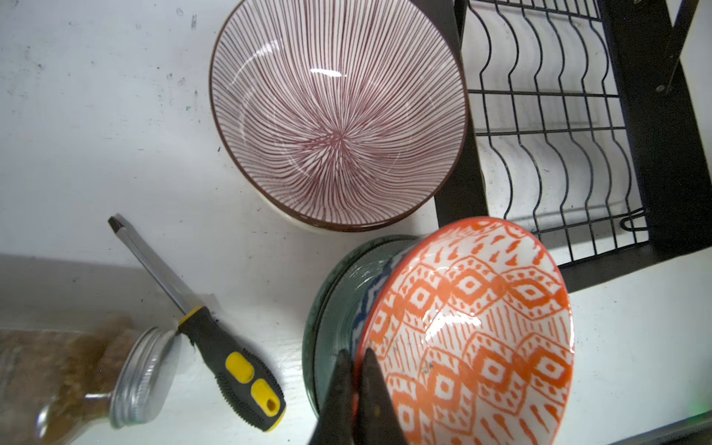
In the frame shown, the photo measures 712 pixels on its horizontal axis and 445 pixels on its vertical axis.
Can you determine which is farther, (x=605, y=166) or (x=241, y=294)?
(x=605, y=166)

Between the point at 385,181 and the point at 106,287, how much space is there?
179mm

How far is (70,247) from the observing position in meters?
0.149

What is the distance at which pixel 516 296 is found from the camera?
0.132 meters

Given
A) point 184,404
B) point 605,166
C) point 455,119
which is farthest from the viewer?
point 605,166

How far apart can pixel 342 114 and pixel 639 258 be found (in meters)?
0.316

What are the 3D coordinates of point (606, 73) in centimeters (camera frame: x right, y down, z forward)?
(28.9, -15.4, 28.6)

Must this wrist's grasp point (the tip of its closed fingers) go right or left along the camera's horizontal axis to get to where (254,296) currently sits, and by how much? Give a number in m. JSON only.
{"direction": "left", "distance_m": 0.069}

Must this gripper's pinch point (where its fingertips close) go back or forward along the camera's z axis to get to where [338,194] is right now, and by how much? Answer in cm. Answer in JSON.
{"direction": "forward", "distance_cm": 4.8}

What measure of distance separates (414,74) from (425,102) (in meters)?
0.016

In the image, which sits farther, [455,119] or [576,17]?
[576,17]

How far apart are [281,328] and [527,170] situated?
25.8cm

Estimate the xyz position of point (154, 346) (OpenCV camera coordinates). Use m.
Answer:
(-0.103, 0.062, 0.129)

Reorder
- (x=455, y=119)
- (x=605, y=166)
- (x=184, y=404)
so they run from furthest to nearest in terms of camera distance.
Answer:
(x=605, y=166) > (x=184, y=404) > (x=455, y=119)

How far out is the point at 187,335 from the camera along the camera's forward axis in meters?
0.151

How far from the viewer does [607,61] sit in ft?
0.953

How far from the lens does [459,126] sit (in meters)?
0.120

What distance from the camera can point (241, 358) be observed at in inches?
6.07

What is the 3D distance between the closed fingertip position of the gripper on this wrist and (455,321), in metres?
0.080

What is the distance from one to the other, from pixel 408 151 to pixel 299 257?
0.105 m

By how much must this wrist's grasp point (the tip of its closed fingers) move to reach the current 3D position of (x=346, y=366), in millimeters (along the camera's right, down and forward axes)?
(-2, -5, -12)

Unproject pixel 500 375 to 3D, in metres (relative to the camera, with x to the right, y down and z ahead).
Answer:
(0.079, 0.080, 0.135)

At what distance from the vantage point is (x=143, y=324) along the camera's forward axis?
6.11 inches

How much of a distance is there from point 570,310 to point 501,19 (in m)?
0.272

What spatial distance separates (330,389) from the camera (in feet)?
0.241

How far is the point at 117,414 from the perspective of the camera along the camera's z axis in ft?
0.375

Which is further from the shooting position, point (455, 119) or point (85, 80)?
point (85, 80)
